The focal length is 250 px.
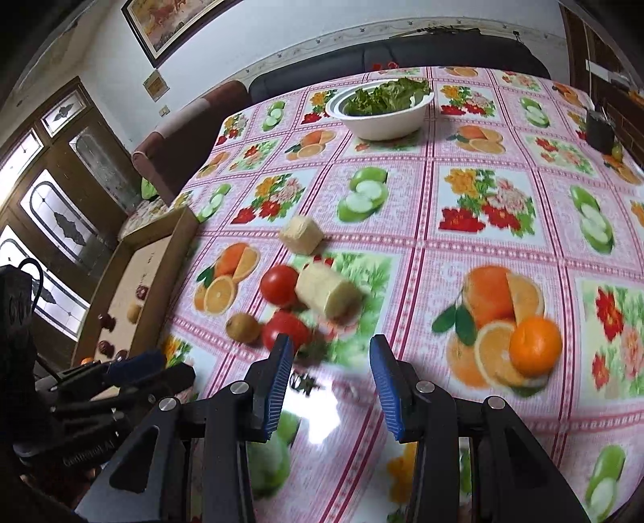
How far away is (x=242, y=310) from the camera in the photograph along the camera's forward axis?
20.9cm

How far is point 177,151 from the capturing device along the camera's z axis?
109.3 cm

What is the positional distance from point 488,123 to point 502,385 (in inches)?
13.55

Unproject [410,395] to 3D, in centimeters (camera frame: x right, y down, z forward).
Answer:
(2.8, 4.1, 7.5)

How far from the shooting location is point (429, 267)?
17.2 centimetres

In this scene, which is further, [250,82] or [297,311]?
[250,82]

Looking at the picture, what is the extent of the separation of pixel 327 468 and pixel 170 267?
0.273 metres

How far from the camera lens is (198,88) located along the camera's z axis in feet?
4.768

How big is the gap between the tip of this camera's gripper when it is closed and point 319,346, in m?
0.040

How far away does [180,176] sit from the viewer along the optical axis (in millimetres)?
1171

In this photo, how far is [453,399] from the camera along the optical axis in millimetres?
69

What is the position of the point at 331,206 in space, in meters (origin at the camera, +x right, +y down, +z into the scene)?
(0.002, -0.072, 0.246)

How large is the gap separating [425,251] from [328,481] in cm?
17.4

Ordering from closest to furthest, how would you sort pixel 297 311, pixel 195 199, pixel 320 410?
pixel 320 410
pixel 297 311
pixel 195 199

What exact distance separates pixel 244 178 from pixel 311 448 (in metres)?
0.374

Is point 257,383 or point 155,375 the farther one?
point 155,375

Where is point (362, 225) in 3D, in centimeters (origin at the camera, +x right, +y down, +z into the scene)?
(3.0, -4.6, 21.7)

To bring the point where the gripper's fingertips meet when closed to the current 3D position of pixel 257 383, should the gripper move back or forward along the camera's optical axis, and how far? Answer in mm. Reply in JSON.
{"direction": "back", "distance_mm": 47}

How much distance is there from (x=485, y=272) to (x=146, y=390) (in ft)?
0.755

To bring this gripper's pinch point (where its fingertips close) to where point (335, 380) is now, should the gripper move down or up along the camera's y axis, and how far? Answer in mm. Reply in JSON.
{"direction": "down", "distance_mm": 30}

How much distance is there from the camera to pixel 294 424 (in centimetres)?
13.9

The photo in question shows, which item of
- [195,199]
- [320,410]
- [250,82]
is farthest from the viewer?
[250,82]

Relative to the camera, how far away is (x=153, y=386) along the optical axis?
10.5 centimetres

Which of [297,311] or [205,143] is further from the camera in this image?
[205,143]

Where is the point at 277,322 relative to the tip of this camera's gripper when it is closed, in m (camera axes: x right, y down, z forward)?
(-0.034, -0.007, 0.028)

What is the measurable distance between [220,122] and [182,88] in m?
0.901

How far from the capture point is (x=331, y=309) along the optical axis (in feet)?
0.521
